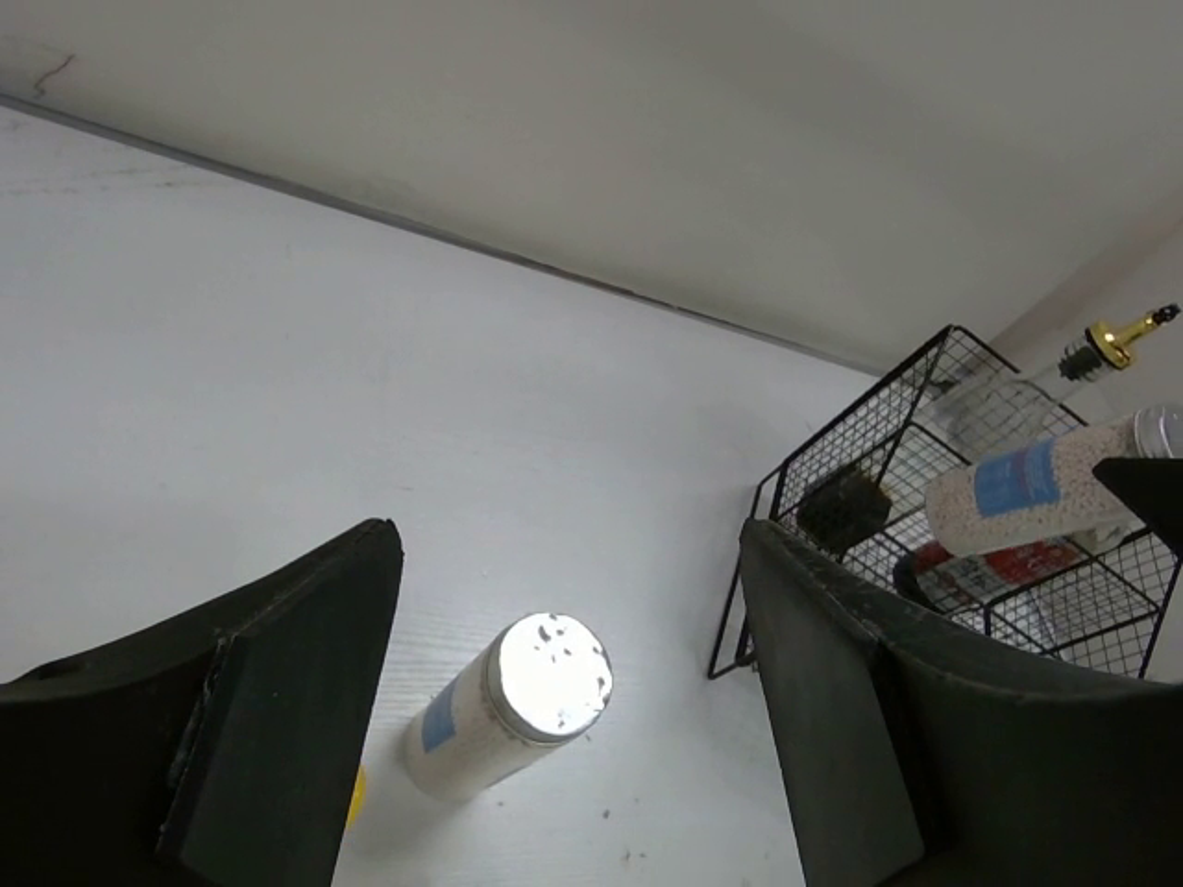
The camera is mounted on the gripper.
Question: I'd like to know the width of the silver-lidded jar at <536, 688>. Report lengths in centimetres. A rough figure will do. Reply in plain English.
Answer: Around 5 centimetres across.

